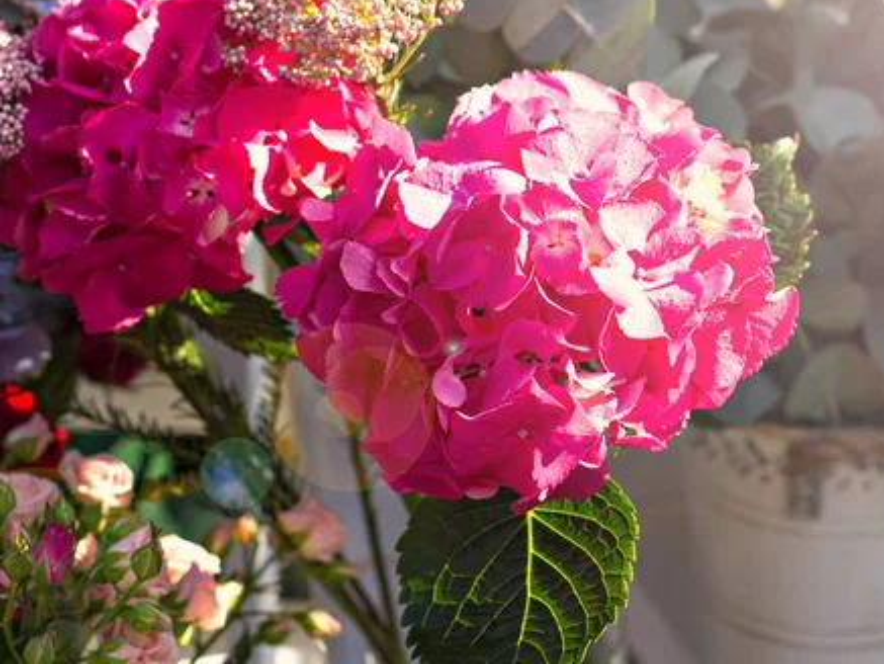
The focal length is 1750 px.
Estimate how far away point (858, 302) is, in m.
0.897
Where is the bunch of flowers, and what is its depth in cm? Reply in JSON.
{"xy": [539, 288], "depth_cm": 56.3}
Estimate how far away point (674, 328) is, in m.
0.569
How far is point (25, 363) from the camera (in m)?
0.870
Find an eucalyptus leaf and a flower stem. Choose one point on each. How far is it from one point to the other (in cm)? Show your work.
Eucalyptus leaf: at (585, 7), depth: about 79.0 cm
Flower stem: at (371, 527), depth: about 76.1 cm
Difference in the image plane: about 24.8 cm
Depth difference = 79.0 - 76.1 = 2.9 cm
Total distance = sqrt(difference in the image plane^2 + depth difference^2) = sqrt(24.8^2 + 2.9^2) = 25.0 cm
